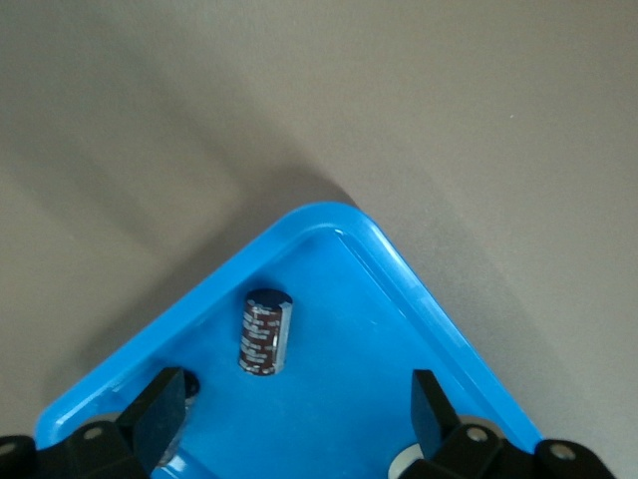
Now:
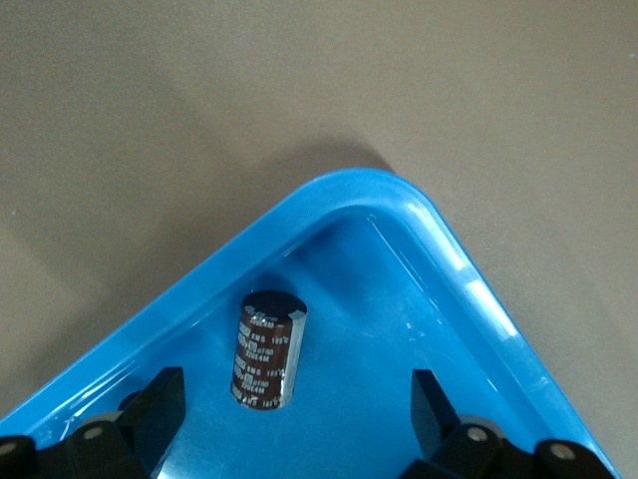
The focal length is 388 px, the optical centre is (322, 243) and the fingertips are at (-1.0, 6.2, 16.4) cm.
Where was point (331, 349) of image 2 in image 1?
[312, 331]
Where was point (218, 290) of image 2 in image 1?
[224, 293]
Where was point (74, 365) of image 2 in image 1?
[110, 358]
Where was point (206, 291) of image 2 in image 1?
[215, 295]
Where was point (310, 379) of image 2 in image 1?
[298, 353]
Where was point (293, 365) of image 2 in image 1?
[284, 342]
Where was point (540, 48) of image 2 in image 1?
[450, 114]
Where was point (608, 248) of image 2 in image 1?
[510, 249]
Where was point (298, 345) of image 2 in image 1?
[287, 327]
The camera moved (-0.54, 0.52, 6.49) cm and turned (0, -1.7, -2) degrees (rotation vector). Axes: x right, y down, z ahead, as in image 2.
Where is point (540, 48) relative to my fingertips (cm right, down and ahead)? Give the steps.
Same point in image 1: (450, 114)
Lens distortion: small
With the camera's turn undone = (450, 114) rotated by (0, 1.7, 2) degrees = (467, 117)
Parallax in x = 467 - 540 = -73 px
Pixels from centre = 467 - 322 = 145 px
Depth = (focal length · move right - pixels from centre · move ahead) / parallax = (388 · (-0.54) - 145 · 6.49) / (-73) = (-209.52 - 941.05) / (-73) = -1150.57 / (-73) = 15.8 cm
Right of the camera ≈ 9.0 cm
Down from the camera ≈ -8.1 cm
Offset = (right, down, depth) - fingertips = (9.0, -8.1, 15.8) - (-1.0, 6.2, 16.4) = (10.0, -14.3, -0.6) cm
Between the fingers? no
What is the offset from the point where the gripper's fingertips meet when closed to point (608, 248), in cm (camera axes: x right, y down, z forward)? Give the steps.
Same point in image 1: (510, 249)
Lens distortion: small
With the camera's turn undone = (510, 249) rotated by (0, 1.7, 2) degrees = (524, 256)
Parallax in x = 524 - 608 = -84 px
Pixels from centre = 524 - 322 = 202 px
Depth = (focal length · move right - pixels from centre · move ahead) / parallax = (388 · (-0.54) - 202 · 6.49) / (-84) = (-209.52 - 1310.98) / (-84) = -1520.5 / (-84) = 18.1 cm
Right of the camera ≈ 13.5 cm
Down from the camera ≈ 0.2 cm
Offset = (right, down, depth) - fingertips = (13.5, 0.2, 18.1) - (-1.0, 6.2, 16.4) = (14.5, -6.0, 1.7) cm
Between the fingers? no
